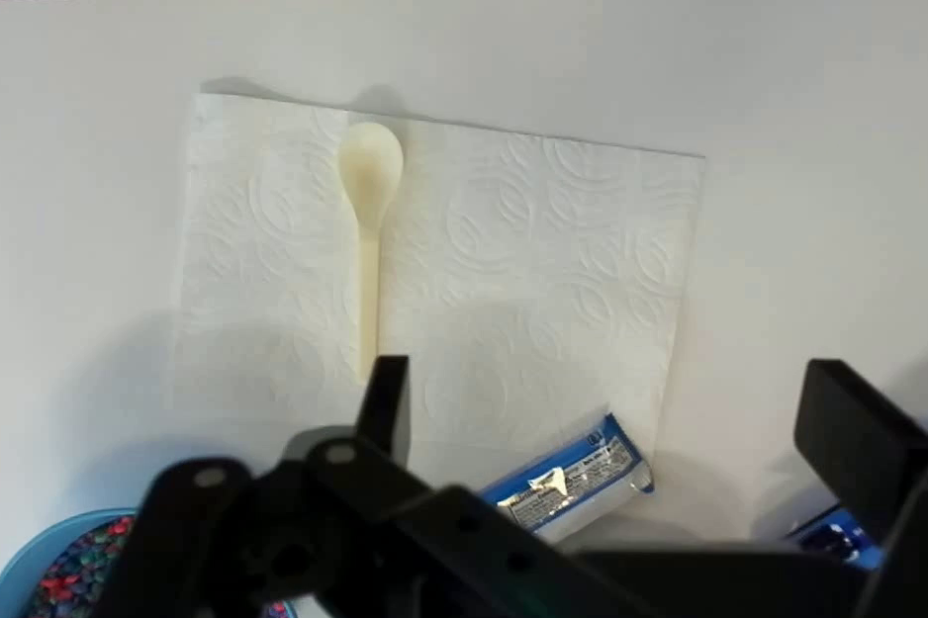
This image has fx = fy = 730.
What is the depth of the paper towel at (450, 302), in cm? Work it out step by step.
Physical size ≈ 27.9 cm
Opposite edges: (183, 267), (673, 332)
Size in pixels = √((673 - 183)² + (332 - 267)²) = 494 px
Depth = focal length × physical size / size in pixels = 730 × 27.9 / 494 = 41.2 cm
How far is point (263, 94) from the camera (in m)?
0.40
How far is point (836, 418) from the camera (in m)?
0.14
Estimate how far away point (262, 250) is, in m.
0.41
